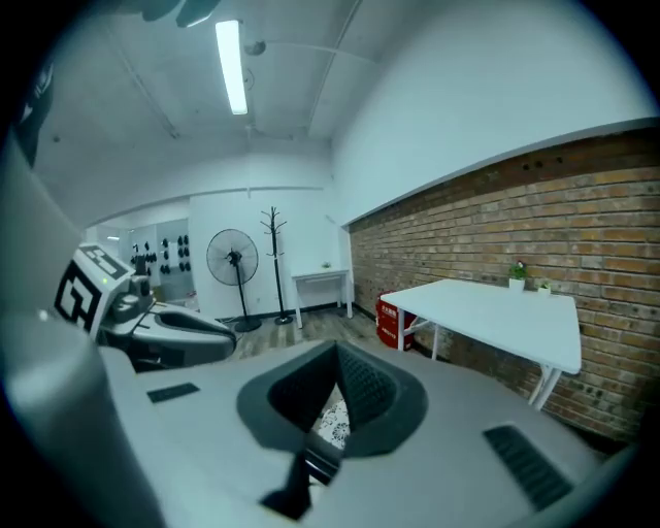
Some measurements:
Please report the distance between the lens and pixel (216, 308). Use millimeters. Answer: 2082 mm.
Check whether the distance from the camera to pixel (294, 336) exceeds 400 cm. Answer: No.
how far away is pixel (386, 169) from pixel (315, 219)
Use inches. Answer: 57.3 in.
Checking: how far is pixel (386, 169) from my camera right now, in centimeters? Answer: 128.0 cm.
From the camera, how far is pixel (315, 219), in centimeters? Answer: 248.0 cm.
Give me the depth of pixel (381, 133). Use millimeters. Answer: 1220 mm.
